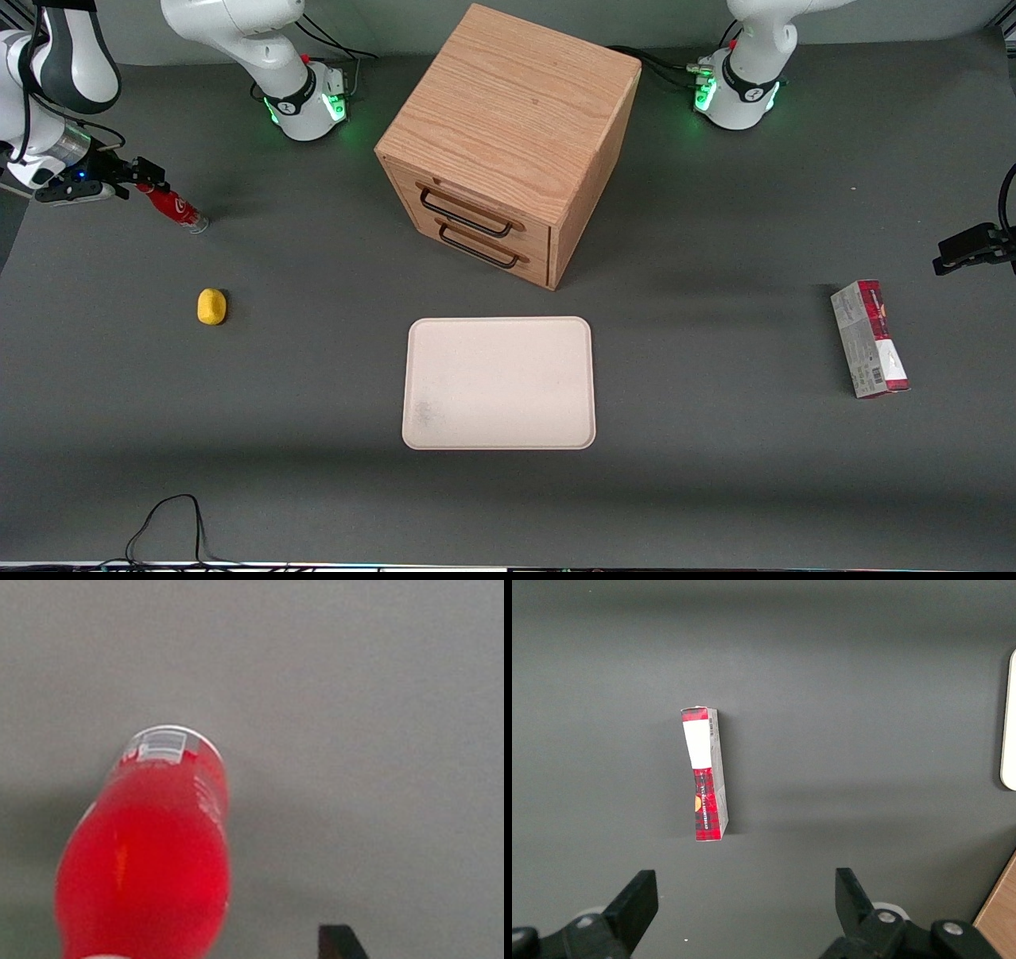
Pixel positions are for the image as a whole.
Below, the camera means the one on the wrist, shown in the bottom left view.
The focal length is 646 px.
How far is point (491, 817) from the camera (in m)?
0.297
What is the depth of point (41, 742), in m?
0.299
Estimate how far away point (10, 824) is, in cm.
30.8
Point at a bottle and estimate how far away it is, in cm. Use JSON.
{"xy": [142, 892], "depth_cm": 16.7}
